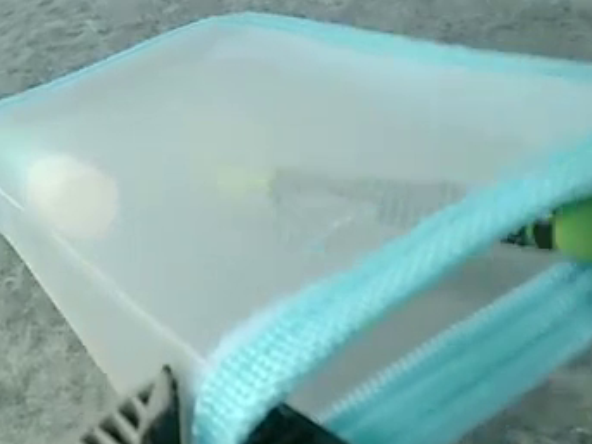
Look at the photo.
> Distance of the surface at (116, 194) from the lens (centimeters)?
It's about 21.6 cm away.
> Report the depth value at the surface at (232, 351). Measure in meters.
0.110 m from the camera.
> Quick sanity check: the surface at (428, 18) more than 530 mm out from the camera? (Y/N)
N.
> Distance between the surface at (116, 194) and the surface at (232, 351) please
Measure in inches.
Roughly 4.6 in in a straight line.
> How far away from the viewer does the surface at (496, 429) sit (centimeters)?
Approximately 19.7 cm.
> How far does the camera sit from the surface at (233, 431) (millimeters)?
That's 107 mm.
